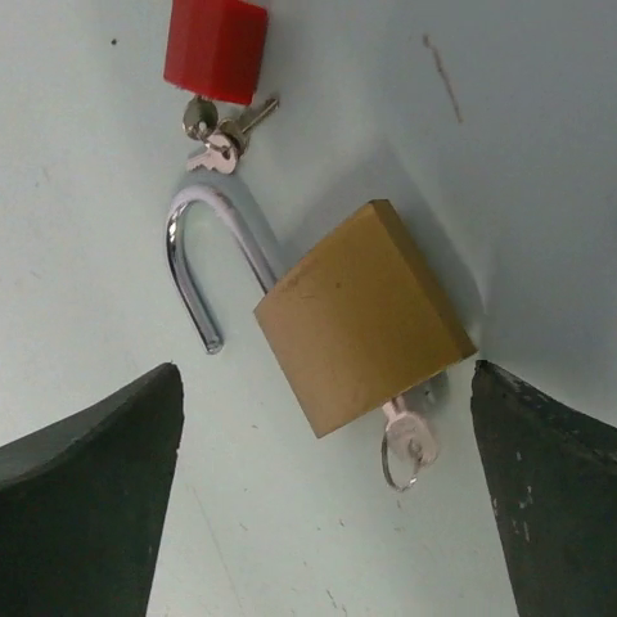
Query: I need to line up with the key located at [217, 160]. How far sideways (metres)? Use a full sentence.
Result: Centering the tool tip on the key located at [217, 160] calls for a sideways translation of 0.04 m left.
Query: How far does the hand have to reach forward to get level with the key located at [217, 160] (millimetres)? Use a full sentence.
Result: The remaining forward travel before the fingers are even with the key located at [217, 160] is 92 mm.
